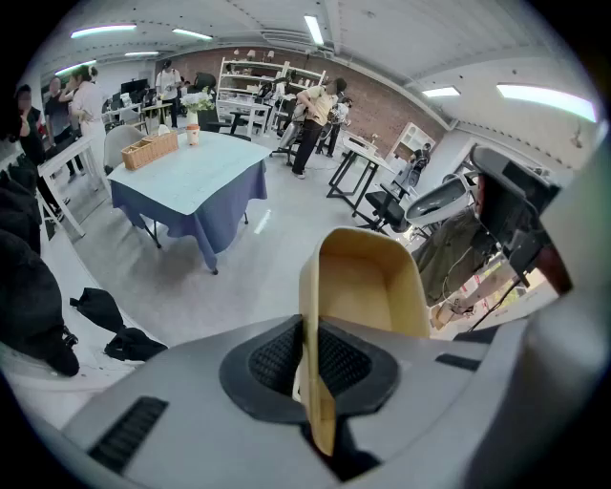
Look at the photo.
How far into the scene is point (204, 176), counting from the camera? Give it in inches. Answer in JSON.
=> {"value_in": 19.9}
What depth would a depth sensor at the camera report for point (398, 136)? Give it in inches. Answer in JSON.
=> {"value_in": 129.6}
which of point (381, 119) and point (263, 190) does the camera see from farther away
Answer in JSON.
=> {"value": "point (381, 119)"}
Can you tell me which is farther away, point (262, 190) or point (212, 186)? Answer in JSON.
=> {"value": "point (262, 190)"}
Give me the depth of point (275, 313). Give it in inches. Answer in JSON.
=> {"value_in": 36.7}
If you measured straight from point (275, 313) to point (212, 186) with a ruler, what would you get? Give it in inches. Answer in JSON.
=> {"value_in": 33.5}
